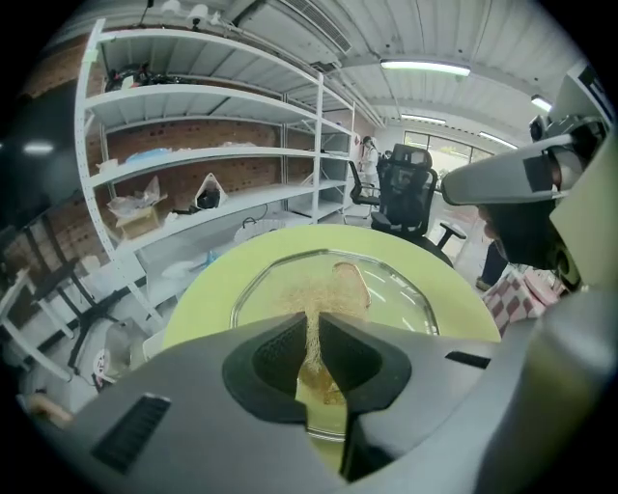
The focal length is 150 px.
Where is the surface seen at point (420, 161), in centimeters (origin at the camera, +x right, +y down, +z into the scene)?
(85.9, -63.7, 90.0)

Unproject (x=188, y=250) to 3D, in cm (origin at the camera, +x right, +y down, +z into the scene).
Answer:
(-121.1, 7.6, 121.4)

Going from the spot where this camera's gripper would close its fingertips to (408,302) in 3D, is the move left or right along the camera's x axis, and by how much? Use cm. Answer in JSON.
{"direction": "right", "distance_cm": 16.2}

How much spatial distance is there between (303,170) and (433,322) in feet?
8.910

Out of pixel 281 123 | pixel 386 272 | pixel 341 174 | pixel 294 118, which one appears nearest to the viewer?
pixel 386 272

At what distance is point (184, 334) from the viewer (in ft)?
0.499

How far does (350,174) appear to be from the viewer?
2.534 meters

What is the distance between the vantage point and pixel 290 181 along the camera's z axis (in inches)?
86.43

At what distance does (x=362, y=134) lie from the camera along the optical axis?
12.884 feet

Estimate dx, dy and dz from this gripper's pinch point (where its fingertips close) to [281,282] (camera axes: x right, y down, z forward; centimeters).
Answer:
(-6.0, 1.7, 14.4)

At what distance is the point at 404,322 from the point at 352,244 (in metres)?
0.229

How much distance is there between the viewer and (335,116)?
2.472m

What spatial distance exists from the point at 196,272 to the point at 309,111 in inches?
111.51

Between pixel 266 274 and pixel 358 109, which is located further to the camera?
pixel 358 109

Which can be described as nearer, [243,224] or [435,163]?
[243,224]

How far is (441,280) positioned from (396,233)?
0.940 metres

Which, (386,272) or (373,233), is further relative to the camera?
(373,233)

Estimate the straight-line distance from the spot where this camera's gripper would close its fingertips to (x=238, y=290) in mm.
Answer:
183

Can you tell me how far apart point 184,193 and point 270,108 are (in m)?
1.157

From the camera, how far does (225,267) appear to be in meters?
0.279

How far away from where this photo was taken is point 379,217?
834mm

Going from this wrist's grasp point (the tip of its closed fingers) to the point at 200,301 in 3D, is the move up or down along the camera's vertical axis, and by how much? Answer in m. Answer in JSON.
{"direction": "down", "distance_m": 0.046}

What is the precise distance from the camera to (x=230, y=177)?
1.504 m

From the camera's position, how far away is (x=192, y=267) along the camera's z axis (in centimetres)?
93.1

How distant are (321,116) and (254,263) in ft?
6.207

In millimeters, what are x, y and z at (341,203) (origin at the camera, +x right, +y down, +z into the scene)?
(604, -781, 2786)

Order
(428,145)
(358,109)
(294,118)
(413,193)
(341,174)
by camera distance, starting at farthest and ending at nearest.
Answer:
(428,145) → (358,109) → (341,174) → (294,118) → (413,193)
